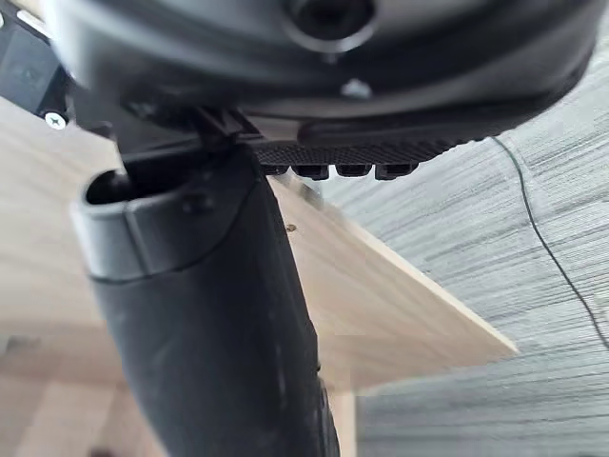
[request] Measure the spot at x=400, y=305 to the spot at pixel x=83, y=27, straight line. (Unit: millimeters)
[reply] 243 millimeters
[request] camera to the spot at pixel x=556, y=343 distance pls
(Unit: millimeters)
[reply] 589 millimeters
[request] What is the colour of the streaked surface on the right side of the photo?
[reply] Grey
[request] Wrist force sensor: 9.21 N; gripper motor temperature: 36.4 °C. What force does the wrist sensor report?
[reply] The wrist sensor reports a force of 9.21 N.
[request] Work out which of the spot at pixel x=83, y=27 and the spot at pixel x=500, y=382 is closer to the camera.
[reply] The spot at pixel x=83, y=27
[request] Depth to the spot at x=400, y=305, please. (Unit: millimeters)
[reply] 240 millimeters
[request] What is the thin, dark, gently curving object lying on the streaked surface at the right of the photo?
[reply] A cable or cord
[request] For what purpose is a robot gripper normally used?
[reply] A robot gripper is normally used to grasp and hold objects.
